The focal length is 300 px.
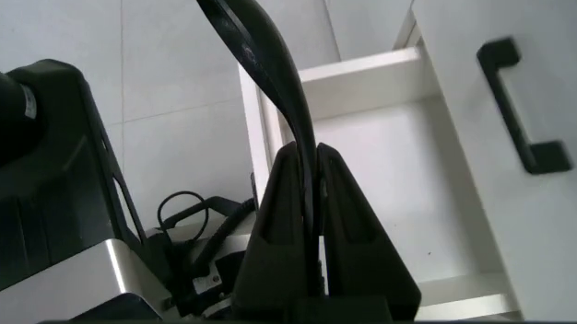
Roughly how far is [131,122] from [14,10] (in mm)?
850

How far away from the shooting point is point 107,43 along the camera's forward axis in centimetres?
109.3

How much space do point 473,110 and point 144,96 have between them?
99.3cm

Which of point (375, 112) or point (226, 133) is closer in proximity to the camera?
point (375, 112)

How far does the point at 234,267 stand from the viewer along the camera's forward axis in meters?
0.629

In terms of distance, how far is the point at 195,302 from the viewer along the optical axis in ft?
1.982

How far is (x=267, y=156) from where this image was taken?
33.8cm

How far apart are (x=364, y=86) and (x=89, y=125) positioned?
0.342 meters

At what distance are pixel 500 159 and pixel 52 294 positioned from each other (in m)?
0.389

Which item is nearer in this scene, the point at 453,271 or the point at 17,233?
the point at 17,233

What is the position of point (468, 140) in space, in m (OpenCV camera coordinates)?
(0.177, -0.021, 0.297)

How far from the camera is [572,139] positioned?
18.6 cm

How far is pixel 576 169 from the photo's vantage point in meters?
0.187

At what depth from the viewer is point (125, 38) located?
108.1 centimetres

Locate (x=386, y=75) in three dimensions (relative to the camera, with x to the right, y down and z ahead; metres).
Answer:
(0.134, -0.118, 0.413)

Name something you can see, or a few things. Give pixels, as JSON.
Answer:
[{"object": "black spoon", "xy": [256, 51]}]

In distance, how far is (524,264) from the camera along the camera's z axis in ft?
0.827

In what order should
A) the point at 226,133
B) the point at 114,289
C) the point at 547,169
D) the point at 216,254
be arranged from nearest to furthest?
the point at 547,169
the point at 114,289
the point at 216,254
the point at 226,133
